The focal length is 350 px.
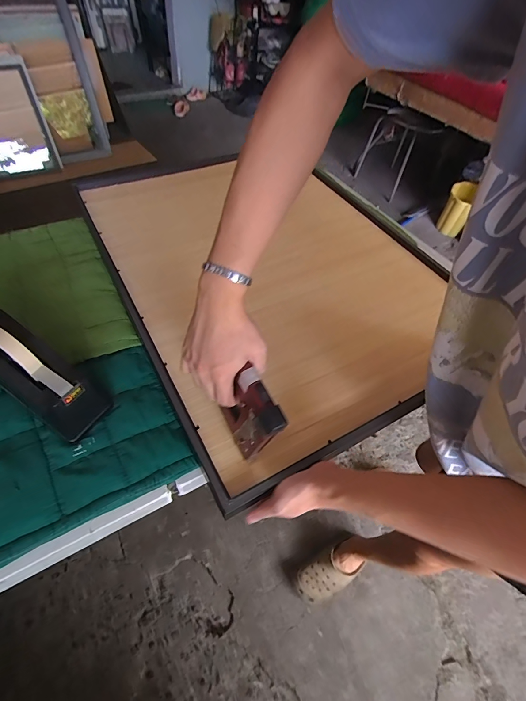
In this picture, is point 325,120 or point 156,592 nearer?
point 325,120

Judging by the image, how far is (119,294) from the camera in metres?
0.685

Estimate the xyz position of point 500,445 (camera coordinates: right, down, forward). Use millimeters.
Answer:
(191, 76, 283)

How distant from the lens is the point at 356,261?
0.778 m

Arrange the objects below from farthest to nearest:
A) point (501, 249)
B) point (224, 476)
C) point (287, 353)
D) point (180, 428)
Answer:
point (287, 353)
point (180, 428)
point (224, 476)
point (501, 249)

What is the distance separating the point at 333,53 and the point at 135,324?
1.576 ft

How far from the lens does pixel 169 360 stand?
57.3 cm

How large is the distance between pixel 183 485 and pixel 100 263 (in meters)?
0.501

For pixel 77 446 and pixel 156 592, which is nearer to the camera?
pixel 77 446

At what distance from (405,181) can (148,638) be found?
2.731 meters

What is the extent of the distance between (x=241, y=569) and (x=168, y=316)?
818 millimetres

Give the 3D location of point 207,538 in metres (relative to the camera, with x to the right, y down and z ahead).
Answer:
(-0.167, 0.571, 1.071)

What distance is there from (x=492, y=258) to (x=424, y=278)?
525mm

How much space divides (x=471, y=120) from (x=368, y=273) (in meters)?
1.705

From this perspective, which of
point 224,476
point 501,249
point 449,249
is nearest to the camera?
point 501,249

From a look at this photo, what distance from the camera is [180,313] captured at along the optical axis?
64.9cm

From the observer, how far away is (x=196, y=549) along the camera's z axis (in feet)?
3.463

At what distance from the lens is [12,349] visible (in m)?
0.446

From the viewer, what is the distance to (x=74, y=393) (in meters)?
0.443

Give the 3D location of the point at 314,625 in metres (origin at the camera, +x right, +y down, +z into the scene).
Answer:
(0.142, 0.757, 0.971)

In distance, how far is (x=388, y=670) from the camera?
36.47 inches

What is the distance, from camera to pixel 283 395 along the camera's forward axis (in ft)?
1.803
